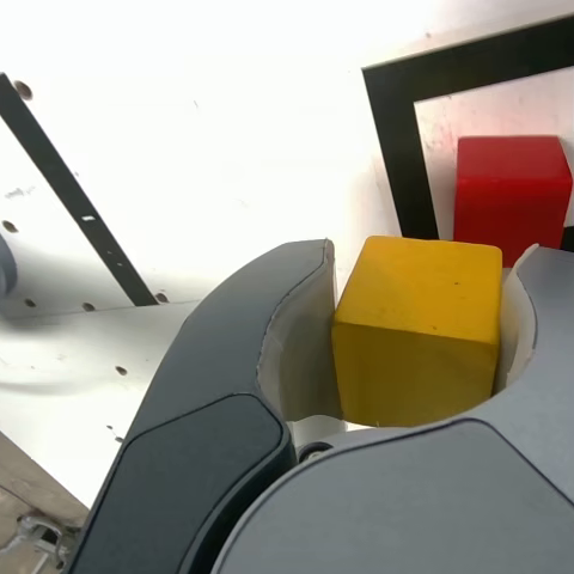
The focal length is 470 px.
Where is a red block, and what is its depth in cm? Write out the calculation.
Location: (513, 179)
Endpoints: (456, 201), (568, 201)
Apparent size = 568 - 456 = 112 px
Real size ≈ 3.9 cm
Distance from the camera = focal length * real size / apparent size = 470 * 3.9 / 112 = 16.4 cm
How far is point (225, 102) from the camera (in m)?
0.21
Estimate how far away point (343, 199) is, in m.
0.23
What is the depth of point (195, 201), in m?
0.25
